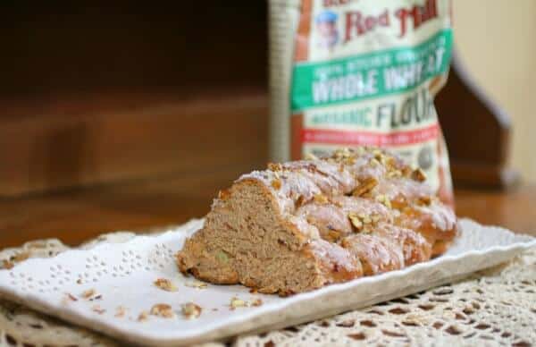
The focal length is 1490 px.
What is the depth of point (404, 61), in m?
1.197
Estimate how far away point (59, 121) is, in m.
1.373
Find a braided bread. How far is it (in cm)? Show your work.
Position in the image: (319, 223)
Edge pixels: (177, 255), (448, 207)
Size in pixels = sqrt((448 - 177)^2 + (255 - 207)^2) = 275 px
Physical size: about 18.0 cm
Distance from the camera = focal length * physical size / size in pixels = 1490 * 18.0 / 275 = 97.5 cm
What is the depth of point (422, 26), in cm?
119.6
